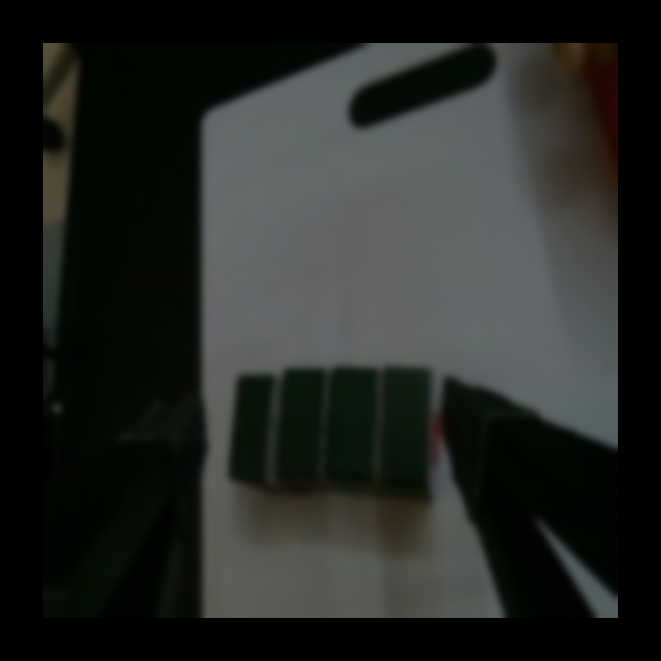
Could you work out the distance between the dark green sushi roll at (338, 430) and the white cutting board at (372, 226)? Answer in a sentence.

The segment joining the dark green sushi roll at (338, 430) and the white cutting board at (372, 226) has a length of 9.0 cm.

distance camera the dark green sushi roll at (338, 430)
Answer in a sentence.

The distance between the lens and the dark green sushi roll at (338, 430) is 20.7 cm.

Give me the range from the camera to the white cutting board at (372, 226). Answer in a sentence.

The photo places the white cutting board at (372, 226) at a depth of 26.2 cm.

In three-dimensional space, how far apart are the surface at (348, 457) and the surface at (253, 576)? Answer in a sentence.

The distance from the surface at (348, 457) to the surface at (253, 576) is 7.2 cm.

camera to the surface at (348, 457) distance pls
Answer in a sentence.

Seen from the camera, the surface at (348, 457) lies at a depth of 20.3 cm.

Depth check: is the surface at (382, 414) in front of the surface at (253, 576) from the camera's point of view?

yes

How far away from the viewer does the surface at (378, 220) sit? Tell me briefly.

The depth of the surface at (378, 220) is 26.1 cm.

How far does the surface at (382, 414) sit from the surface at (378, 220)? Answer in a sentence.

The distance from the surface at (378, 220) to the surface at (382, 414) is 8.8 cm.

